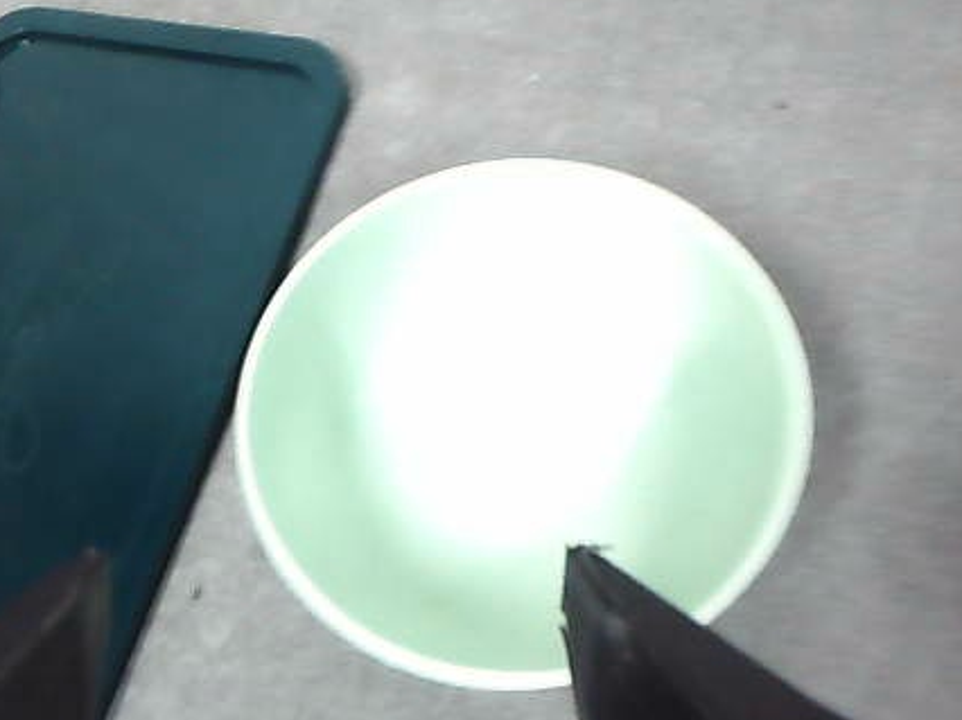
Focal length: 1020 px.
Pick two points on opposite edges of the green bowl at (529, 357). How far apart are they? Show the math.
Actual size: about 14.4 cm
Edge pixels: (258, 534), (782, 301)
Size in pixels = sqrt((782 - 258)^2 + (534 - 301)^2) = 573 px
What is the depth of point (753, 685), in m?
0.090
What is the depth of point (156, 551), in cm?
30.5
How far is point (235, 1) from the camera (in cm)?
40.4
